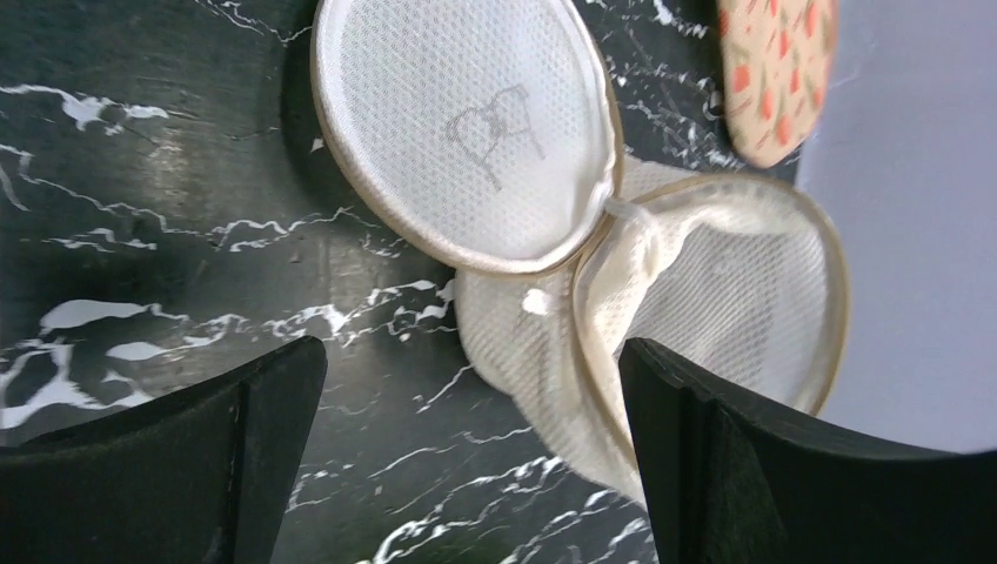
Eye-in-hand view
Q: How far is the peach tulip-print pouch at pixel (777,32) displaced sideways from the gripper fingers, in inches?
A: Right 9.7 in
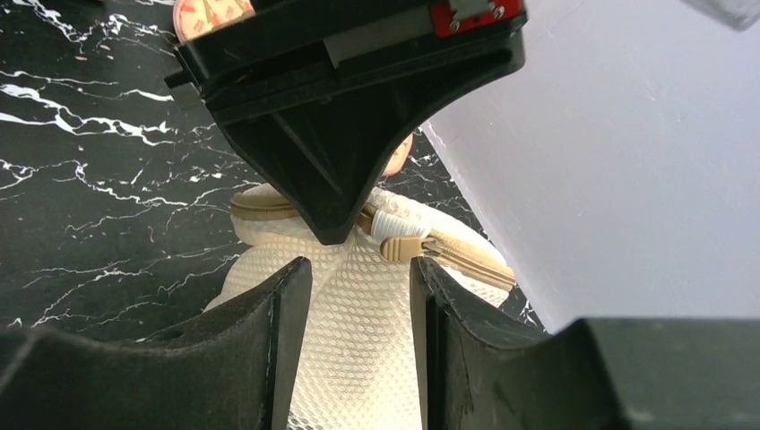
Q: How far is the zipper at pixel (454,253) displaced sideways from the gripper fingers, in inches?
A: Right 1.6 in
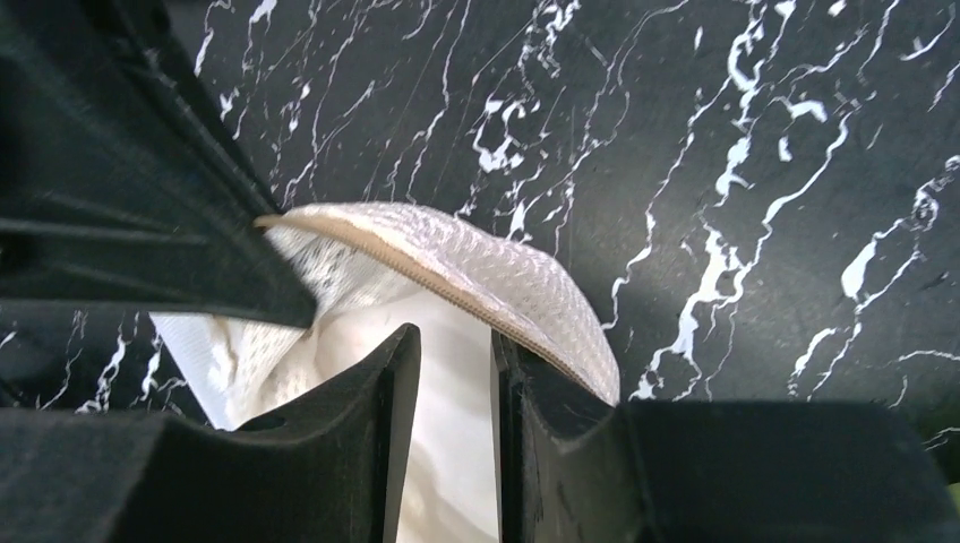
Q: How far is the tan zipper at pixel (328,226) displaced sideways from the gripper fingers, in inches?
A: Left 1.2 in
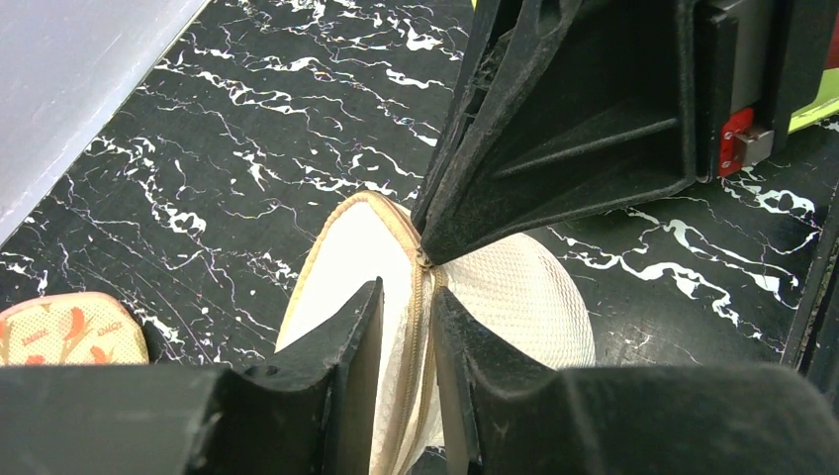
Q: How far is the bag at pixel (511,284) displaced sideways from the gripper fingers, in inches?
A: Right 1.7 in
